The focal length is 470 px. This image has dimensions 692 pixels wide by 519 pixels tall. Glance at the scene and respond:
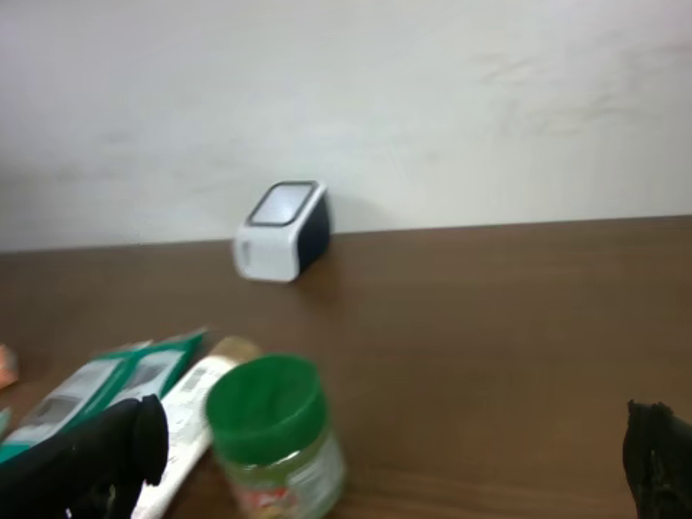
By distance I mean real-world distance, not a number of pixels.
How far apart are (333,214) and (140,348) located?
0.309 meters

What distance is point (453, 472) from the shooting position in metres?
0.291

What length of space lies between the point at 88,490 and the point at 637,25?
58.9 centimetres

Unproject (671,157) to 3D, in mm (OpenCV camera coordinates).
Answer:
(377, -118, 510)

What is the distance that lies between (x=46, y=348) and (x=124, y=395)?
207mm

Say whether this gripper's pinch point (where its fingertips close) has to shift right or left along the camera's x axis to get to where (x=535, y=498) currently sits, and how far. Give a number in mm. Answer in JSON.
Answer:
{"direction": "right", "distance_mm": 103}

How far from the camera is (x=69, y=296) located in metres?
0.654

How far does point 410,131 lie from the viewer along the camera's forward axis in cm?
58.2

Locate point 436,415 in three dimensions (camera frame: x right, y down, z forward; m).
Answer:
(0.066, 0.114, 0.336)

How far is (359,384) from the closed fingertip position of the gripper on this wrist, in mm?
297

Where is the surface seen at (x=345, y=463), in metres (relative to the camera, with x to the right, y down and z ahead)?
(0.000, 0.137, 0.315)

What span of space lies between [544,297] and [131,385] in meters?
0.379

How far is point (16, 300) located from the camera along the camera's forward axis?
26.63 inches

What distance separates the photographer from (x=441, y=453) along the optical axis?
305 mm

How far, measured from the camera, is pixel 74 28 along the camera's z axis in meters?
0.644

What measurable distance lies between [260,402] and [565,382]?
0.226m

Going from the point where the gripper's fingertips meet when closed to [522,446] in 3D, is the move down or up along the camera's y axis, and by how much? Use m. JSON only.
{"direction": "down", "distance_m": 0.087}

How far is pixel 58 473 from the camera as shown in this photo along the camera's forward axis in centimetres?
7.3

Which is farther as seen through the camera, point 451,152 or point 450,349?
point 451,152

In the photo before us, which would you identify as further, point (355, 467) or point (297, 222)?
point (297, 222)

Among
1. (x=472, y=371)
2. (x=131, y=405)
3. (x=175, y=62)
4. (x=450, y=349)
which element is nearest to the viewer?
(x=131, y=405)

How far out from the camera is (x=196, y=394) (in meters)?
0.342

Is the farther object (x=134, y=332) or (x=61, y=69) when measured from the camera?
(x=61, y=69)

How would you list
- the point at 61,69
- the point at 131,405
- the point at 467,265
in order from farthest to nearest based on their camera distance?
the point at 61,69 → the point at 467,265 → the point at 131,405

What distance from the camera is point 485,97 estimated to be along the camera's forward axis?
0.538 meters

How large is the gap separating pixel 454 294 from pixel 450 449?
0.195 meters

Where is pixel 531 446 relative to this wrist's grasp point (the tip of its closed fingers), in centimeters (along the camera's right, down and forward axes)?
(11.3, 8.7, 20.0)
